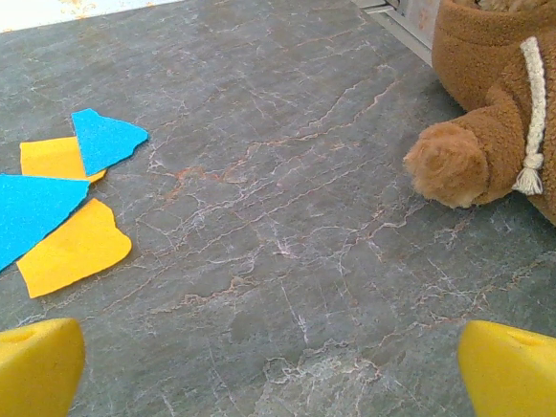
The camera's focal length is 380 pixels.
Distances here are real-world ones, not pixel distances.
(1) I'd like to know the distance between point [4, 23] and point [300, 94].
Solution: 312 mm
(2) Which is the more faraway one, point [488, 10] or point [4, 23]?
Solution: point [4, 23]
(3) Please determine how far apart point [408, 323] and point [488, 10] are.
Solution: 172 mm
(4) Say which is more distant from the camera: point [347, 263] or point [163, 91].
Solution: point [163, 91]
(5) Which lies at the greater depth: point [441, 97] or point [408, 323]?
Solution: point [441, 97]
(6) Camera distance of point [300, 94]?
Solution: 274 mm
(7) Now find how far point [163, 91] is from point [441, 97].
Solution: 206 mm
